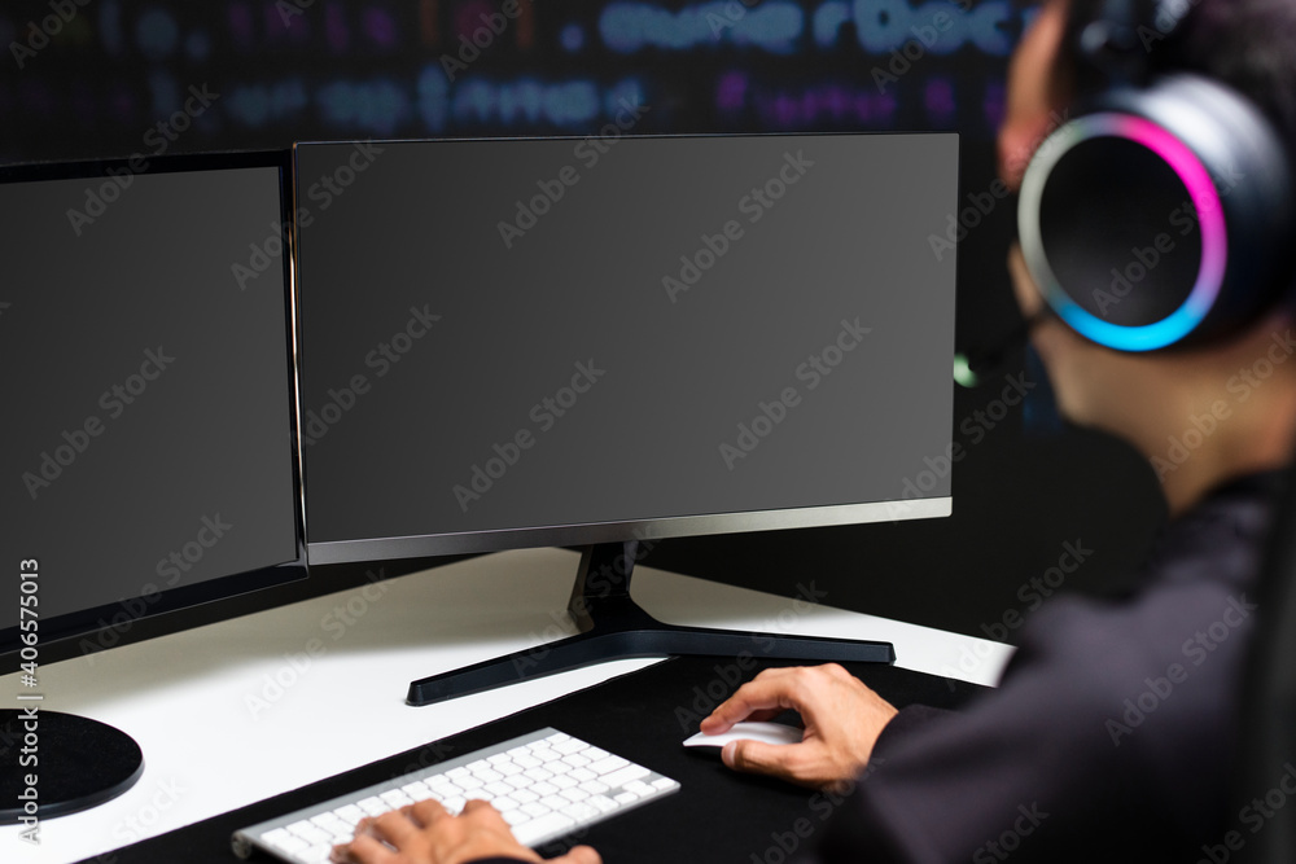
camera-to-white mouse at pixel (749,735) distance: 4.4 ft
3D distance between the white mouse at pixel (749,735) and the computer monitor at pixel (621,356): 1.0 ft
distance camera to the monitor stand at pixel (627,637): 5.0 ft
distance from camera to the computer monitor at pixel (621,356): 4.9 ft
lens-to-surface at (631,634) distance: 5.0 ft
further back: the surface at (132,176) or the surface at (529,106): the surface at (529,106)
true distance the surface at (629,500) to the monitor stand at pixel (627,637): 0.3 ft
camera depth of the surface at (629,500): 5.0 ft
